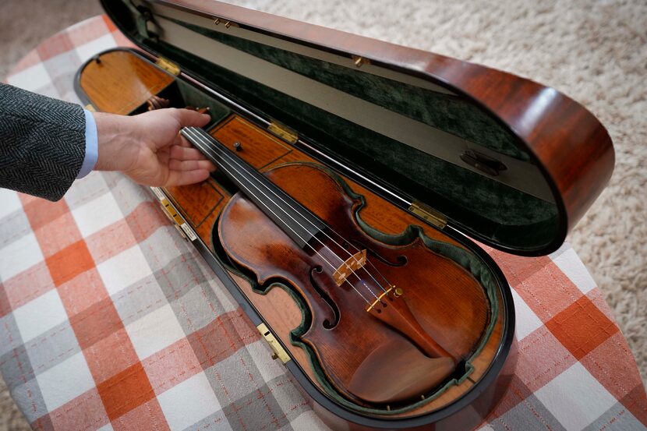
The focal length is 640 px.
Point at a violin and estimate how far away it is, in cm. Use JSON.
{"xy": [350, 281], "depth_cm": 70.1}
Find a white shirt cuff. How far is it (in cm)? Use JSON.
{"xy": [90, 146], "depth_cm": 74.0}
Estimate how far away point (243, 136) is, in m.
0.879
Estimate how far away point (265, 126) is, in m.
0.866
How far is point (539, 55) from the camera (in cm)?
108.0
